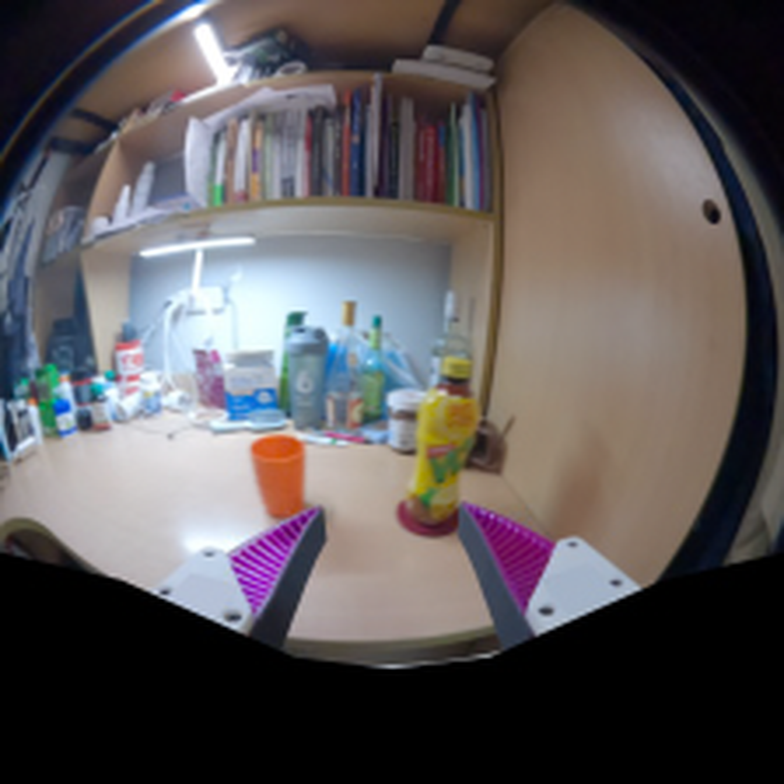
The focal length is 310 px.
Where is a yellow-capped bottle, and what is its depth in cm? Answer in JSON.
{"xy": [446, 421], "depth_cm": 30.5}
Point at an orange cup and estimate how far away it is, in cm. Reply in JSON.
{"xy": [278, 484], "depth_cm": 34.3}
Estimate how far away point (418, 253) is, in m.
0.856
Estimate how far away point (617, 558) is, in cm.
21.7
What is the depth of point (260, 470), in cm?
33.6
